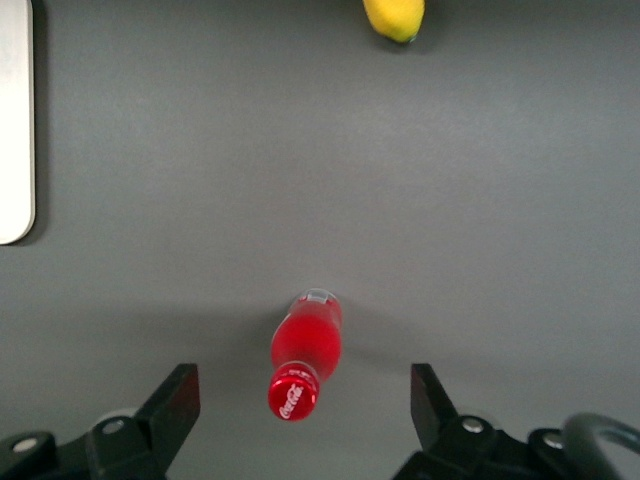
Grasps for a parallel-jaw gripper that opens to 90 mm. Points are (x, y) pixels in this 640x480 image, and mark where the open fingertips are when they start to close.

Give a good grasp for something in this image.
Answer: [[259, 355], [340, 373]]

